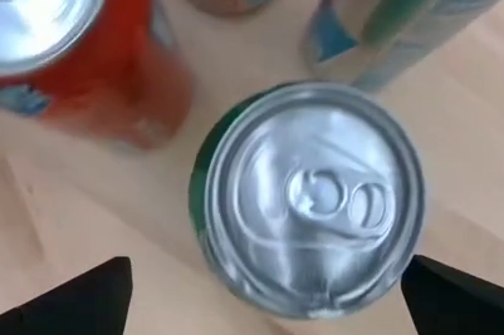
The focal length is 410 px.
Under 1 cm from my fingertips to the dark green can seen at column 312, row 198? no
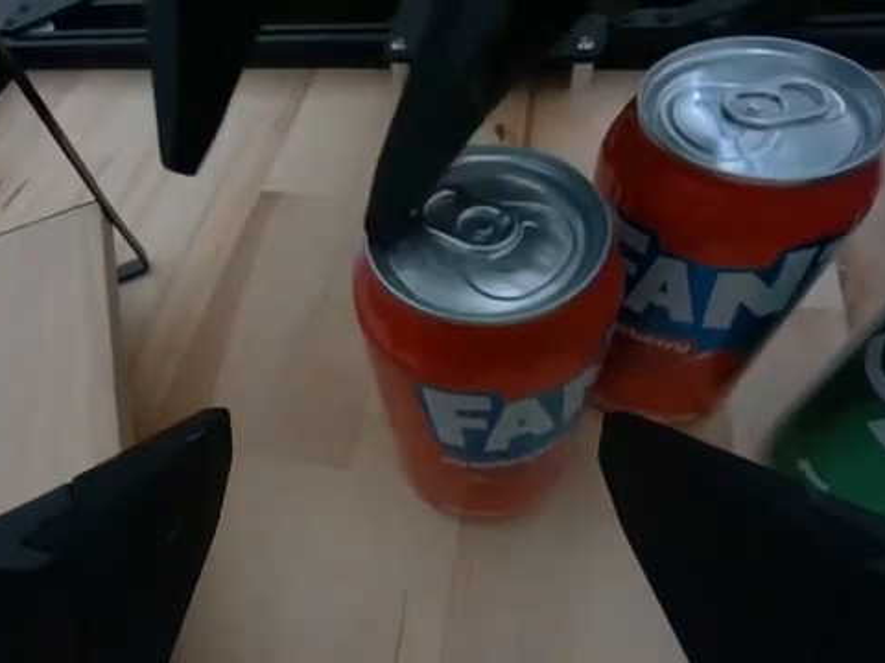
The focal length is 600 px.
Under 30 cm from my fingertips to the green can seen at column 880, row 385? yes
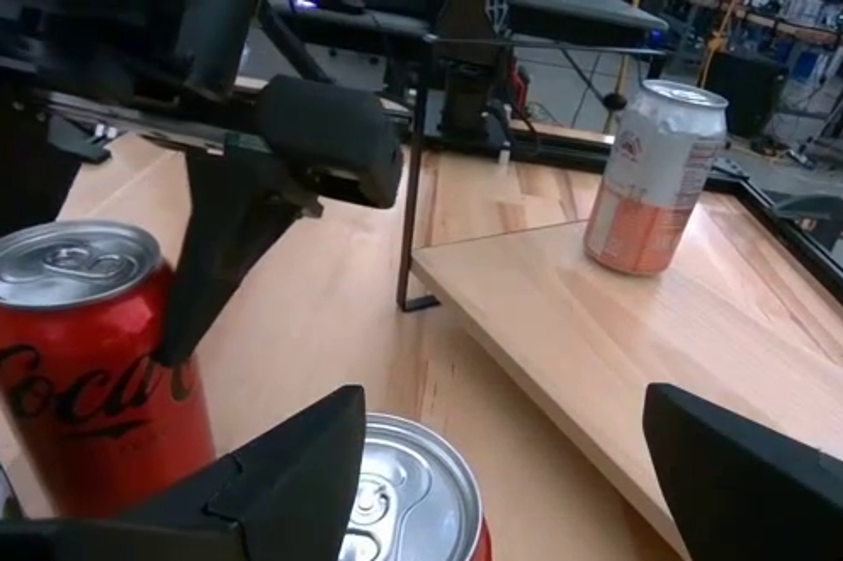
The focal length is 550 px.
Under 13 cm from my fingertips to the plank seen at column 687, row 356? no
